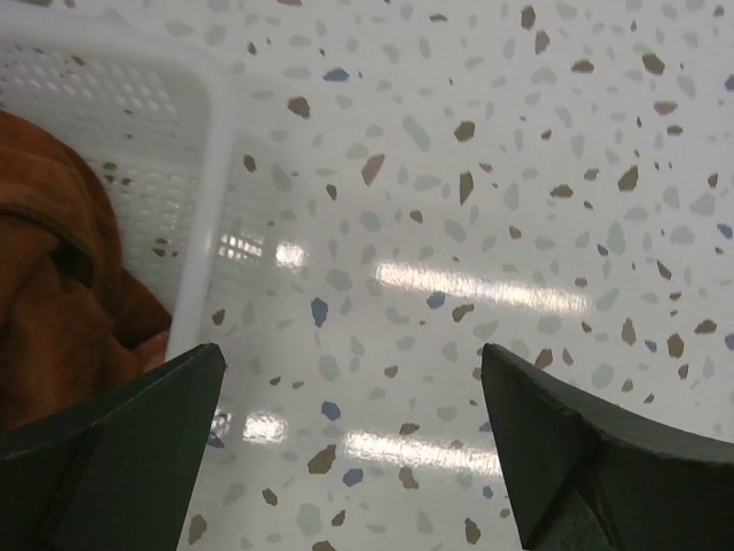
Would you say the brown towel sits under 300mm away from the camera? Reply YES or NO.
YES
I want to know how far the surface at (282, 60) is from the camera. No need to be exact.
345mm
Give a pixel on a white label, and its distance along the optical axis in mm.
I don't see any white label in this image.
